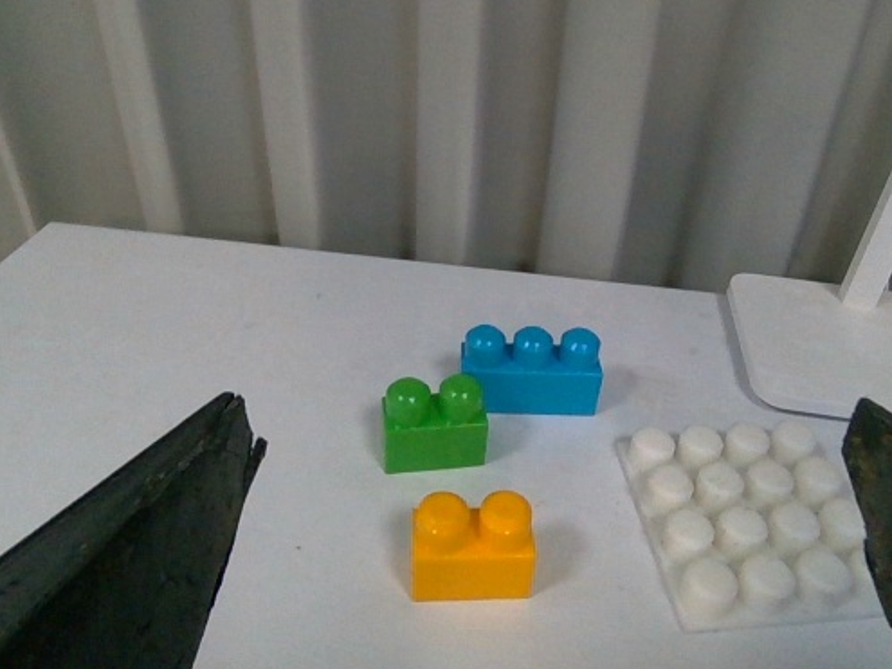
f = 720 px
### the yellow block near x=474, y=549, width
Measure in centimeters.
6.4 centimeters

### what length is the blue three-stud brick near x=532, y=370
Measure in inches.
3.8 inches

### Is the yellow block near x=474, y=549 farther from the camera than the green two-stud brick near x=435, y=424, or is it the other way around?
the green two-stud brick

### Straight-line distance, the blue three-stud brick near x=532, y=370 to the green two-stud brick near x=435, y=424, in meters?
0.084 meters

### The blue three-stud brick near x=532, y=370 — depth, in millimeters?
488 millimeters

